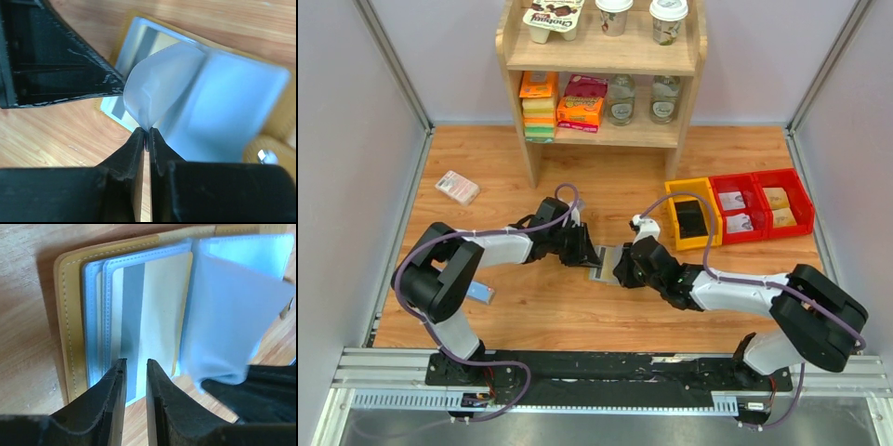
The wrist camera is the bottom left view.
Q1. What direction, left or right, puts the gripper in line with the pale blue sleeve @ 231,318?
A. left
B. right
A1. B

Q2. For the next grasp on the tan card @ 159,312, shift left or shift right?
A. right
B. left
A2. A

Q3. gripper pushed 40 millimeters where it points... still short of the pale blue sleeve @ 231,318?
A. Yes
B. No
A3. B

